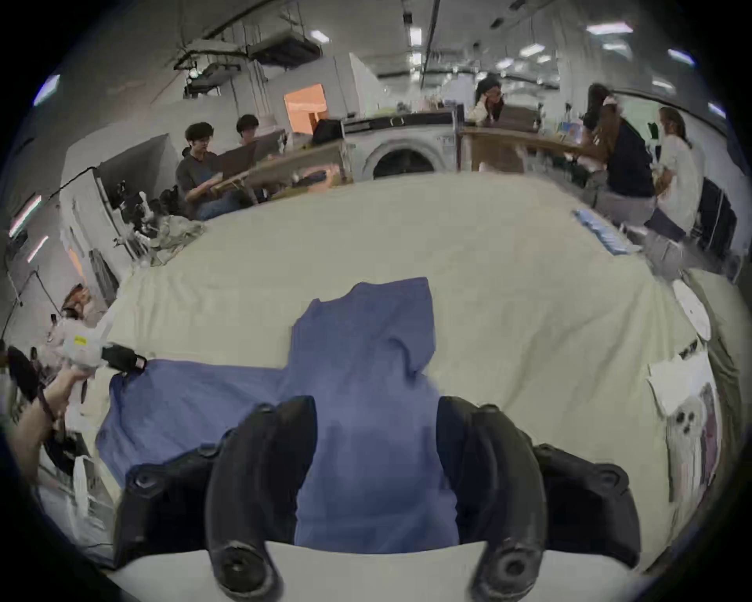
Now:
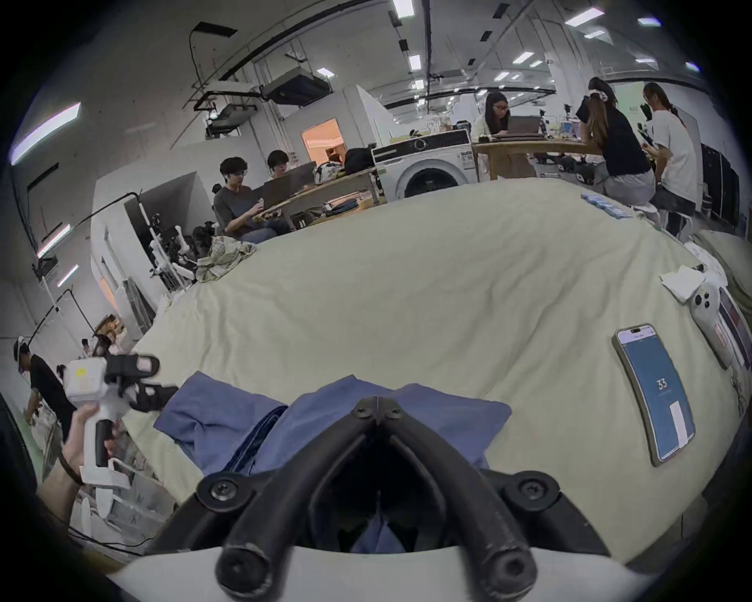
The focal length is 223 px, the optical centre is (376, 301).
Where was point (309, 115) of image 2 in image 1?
[294, 78]
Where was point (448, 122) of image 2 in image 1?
[433, 99]
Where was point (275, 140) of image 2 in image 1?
[255, 101]
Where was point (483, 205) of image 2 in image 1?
[452, 206]
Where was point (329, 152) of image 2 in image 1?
[311, 116]
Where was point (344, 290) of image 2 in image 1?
[252, 325]
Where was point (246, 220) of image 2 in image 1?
[206, 189]
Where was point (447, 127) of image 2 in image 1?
[431, 106]
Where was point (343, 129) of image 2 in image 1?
[328, 95]
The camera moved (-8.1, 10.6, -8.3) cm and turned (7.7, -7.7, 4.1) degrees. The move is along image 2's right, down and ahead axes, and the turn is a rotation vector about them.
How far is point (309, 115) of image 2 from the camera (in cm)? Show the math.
Match in image 1: (294, 78)
Lens distortion: too large to triangulate
Depth: about 454.7 cm
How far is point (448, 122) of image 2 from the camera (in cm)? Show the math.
Match in image 1: (433, 99)
Lens distortion: too large to triangulate
Depth: about 104.5 cm
